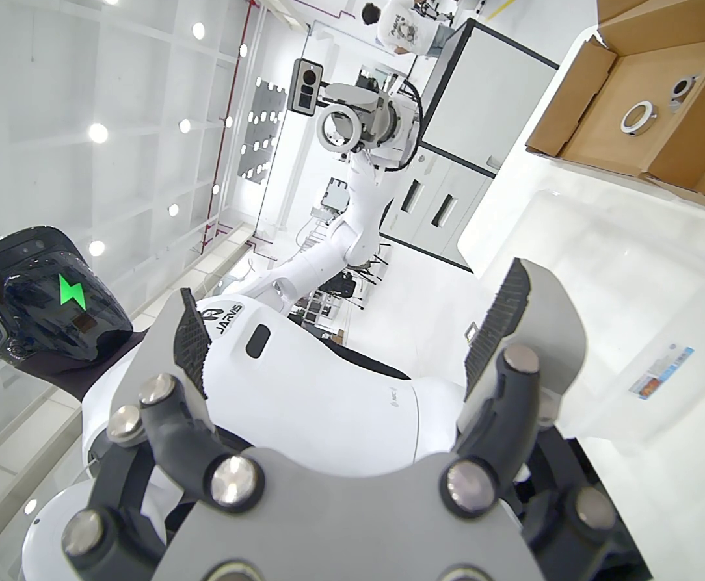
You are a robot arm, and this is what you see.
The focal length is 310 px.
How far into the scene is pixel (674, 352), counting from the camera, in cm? I'd say 23.7 centimeters.
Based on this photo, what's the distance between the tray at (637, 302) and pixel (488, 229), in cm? Somewhere around 48.4 centimeters.
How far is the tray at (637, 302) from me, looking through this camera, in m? Roughly 0.349 meters from the viewpoint.
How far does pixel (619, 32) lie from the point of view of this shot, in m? It's about 0.444 meters away.
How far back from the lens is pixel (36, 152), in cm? About 293.1 centimeters.
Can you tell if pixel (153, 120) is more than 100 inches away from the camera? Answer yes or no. yes
